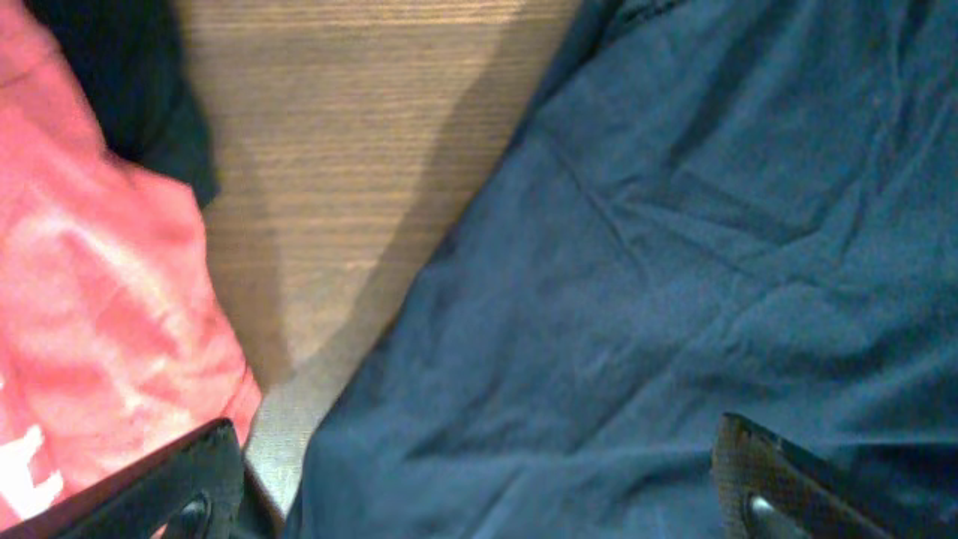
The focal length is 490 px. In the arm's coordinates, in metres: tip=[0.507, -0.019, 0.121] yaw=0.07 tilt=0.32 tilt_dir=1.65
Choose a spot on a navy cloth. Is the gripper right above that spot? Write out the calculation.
Navy cloth: pixel (690, 270)
Going straight down, the gripper lands at: (478, 305)
Gap right in the image ≈ 0.097 m
Gap up in the image ≈ 0.017 m
Image right, in the arm's axes = (cos(yaw), sin(yaw)) = (cos(0.07), sin(0.07)) = (0.998, 0.070)
Image up, in the arm's axes = (-sin(yaw), cos(yaw)) = (-0.070, 0.998)
Move = gap right * image right + gap up * image up = 0.097 * (0.998, 0.070) + 0.017 * (-0.070, 0.998) = (0.096, 0.024) m
Target = tip + move = (0.507, -0.019) + (0.096, 0.024) = (0.603, 0.005) m
Length of the move = sqrt(0.096^2 + 0.024^2) = 0.099 m
Lined up (within 0.02 m)? 0.099 >= 0.02, so no
